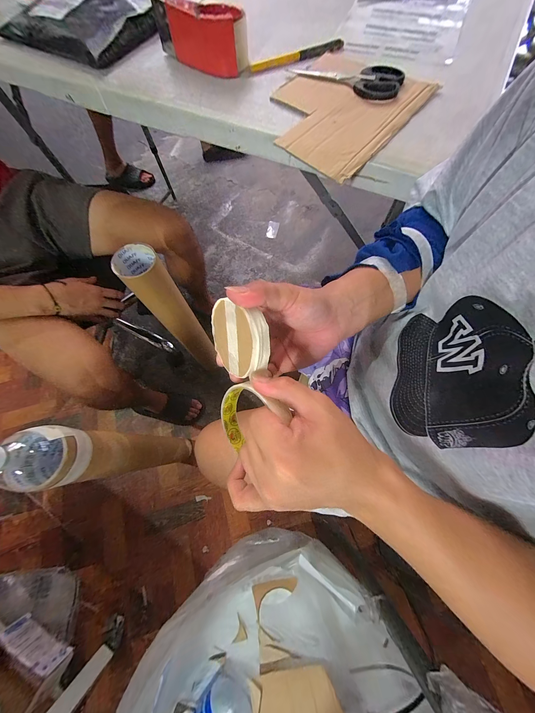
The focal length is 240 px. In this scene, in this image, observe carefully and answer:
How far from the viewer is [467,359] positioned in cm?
21.5

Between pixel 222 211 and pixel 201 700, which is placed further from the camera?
pixel 222 211

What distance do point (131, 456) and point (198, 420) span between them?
447mm

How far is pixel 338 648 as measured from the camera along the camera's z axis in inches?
15.16

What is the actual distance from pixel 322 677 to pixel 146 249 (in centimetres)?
81.0

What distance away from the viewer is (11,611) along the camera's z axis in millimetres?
719

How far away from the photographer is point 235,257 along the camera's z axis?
1251 millimetres

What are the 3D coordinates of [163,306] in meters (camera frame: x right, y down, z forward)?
(-0.244, -0.117, 0.554)

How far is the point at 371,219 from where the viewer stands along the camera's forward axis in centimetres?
123.9

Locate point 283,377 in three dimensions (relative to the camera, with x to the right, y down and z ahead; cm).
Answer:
(1.3, 1.8, 19.6)

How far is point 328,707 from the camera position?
35.2 cm

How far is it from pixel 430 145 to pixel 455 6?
386 millimetres

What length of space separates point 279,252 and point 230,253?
0.265m

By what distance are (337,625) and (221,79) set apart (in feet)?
3.095

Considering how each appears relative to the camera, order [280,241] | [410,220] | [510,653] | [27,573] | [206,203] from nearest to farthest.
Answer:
[510,653] < [410,220] < [27,573] < [280,241] < [206,203]

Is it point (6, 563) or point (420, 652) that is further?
point (6, 563)

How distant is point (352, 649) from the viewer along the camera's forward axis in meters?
0.387

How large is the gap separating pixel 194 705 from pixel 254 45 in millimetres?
1165

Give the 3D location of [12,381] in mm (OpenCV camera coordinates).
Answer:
(-1150, 114, 1061)

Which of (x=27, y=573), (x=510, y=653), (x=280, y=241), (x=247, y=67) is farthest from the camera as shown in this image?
(x=280, y=241)

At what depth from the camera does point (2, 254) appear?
1.742 ft

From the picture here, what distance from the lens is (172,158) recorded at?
159.0 cm

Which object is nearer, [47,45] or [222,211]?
[47,45]
